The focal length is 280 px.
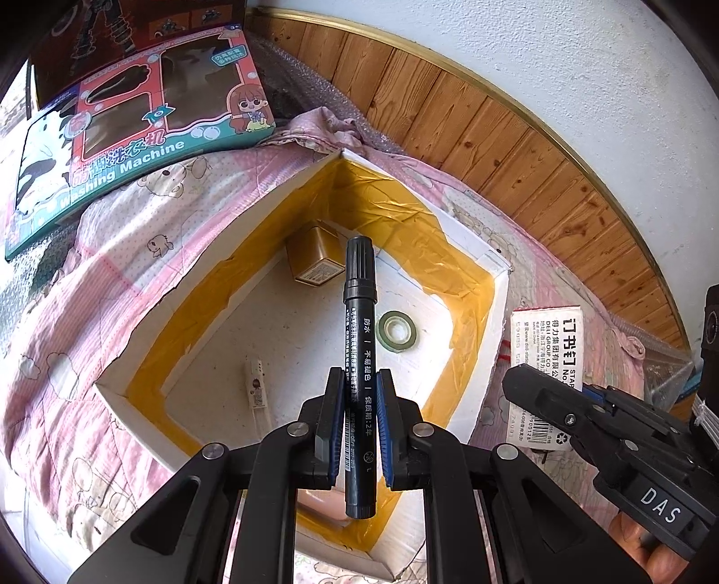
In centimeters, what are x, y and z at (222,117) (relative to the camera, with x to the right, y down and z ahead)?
(-19.7, -26.9, 29.2)

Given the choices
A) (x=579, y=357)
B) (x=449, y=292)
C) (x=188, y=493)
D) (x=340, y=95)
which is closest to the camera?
(x=188, y=493)

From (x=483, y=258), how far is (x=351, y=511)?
10.51 inches

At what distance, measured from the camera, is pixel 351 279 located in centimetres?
13.0

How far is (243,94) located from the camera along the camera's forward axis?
301 mm

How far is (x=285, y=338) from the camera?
28.1 centimetres

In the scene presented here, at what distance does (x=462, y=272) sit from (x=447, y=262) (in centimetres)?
2.1

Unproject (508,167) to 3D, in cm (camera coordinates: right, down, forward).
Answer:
(29.0, -26.6, 43.1)

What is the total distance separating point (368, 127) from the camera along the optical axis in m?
0.461

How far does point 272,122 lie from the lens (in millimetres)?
329

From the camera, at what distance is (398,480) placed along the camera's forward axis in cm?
6.5

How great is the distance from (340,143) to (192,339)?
0.370 m

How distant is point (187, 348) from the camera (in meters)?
0.217

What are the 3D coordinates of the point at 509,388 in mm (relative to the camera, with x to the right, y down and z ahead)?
(71, 40, 112)

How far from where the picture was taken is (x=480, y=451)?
7.2 cm

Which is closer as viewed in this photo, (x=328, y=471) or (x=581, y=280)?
(x=328, y=471)

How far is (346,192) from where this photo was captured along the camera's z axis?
304mm

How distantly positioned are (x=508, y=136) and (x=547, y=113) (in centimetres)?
9.7

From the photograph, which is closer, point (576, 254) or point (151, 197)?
point (151, 197)

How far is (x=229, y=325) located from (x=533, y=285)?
52.7 centimetres

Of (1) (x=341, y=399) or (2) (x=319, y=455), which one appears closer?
(2) (x=319, y=455)

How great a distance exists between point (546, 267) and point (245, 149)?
25.06 inches

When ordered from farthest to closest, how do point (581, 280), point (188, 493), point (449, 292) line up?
1. point (581, 280)
2. point (449, 292)
3. point (188, 493)
